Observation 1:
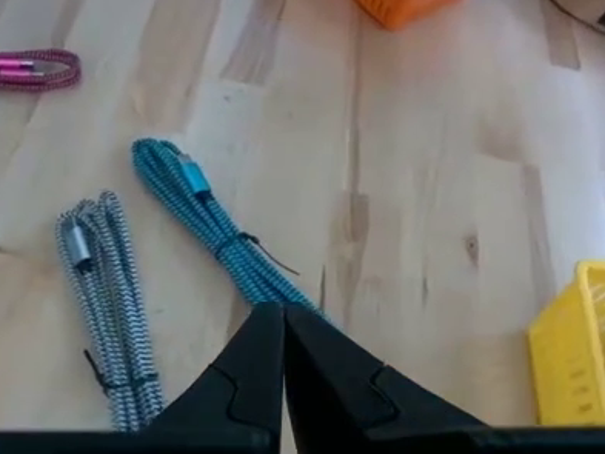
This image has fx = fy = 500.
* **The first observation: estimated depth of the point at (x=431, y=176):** 12 inches
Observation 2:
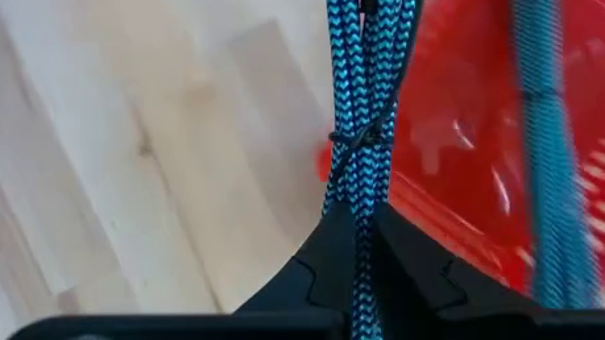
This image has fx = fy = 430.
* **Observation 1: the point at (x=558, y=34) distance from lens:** 16 inches
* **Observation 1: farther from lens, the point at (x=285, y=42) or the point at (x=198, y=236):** The point at (x=285, y=42)
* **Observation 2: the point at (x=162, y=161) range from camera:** 9 inches
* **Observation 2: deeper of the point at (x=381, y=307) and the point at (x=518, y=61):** The point at (x=518, y=61)
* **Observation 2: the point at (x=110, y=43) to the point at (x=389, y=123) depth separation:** 5 inches
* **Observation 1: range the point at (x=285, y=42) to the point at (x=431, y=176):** 5 inches
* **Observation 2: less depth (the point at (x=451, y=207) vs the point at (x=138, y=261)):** The point at (x=451, y=207)
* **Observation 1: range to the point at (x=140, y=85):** 12 inches
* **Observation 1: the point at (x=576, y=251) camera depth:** 12 inches
